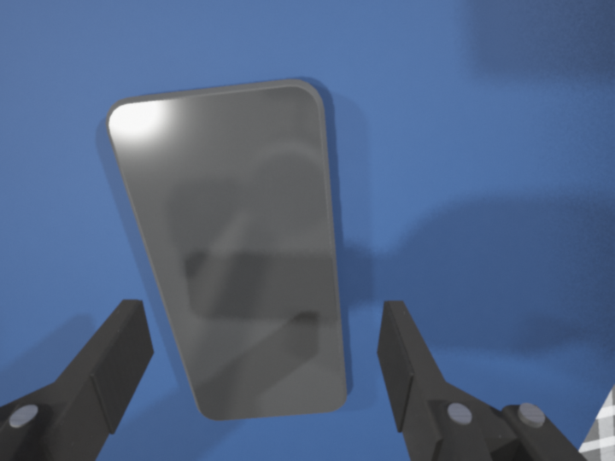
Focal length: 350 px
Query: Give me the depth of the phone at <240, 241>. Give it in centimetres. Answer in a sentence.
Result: The phone at <240, 241> sits about 12.7 centimeters away.
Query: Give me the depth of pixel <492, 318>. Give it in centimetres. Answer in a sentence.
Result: Pixel <492, 318> sits about 15.2 centimeters away.
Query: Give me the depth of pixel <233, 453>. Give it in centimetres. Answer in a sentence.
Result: Pixel <233, 453> sits about 18.8 centimeters away.
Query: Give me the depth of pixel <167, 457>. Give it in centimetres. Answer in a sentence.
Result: Pixel <167, 457> sits about 18.9 centimeters away.
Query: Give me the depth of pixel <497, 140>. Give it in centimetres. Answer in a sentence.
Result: Pixel <497, 140> sits about 12.1 centimeters away.
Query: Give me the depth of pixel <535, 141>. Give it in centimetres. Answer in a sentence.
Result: Pixel <535, 141> sits about 12.2 centimeters away.
